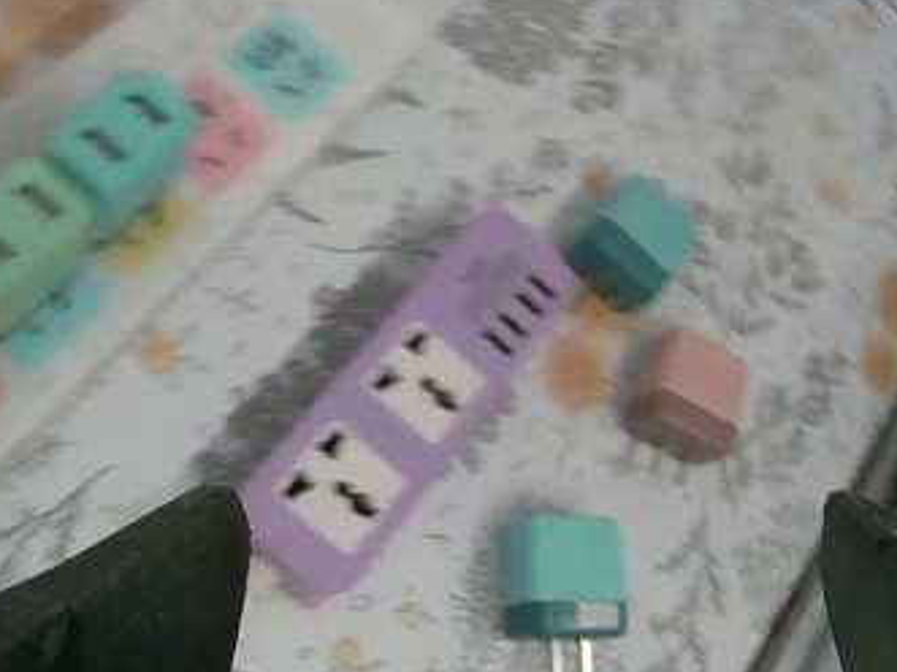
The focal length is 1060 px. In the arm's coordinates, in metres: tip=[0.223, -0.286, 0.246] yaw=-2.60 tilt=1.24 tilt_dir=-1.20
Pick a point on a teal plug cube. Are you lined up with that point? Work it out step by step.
Teal plug cube: at (635, 245)
Spot straight below the gripper: (222, 641)
Gap right in the image ≈ 0.147 m
Gap up in the image ≈ 0.165 m
Image right, in the arm's axes = (cos(yaw), sin(yaw)) = (cos(-2.60), sin(-2.60)) = (-0.857, -0.516)
Image up, in the arm's axes = (-sin(yaw), cos(yaw)) = (0.516, -0.857)
Move = gap right · image right + gap up · image up = 0.147 · (-0.857, -0.516) + 0.165 · (0.516, -0.857) = (-0.041, -0.217) m
Goal = tip + move = (0.223, -0.286) + (-0.041, -0.217) = (0.182, -0.503) m
Length of the move = √((-0.041)² + (-0.217)²) = 0.221 m
Lined up (within 0.02 m)? 0.221 ≥ 0.02, so no
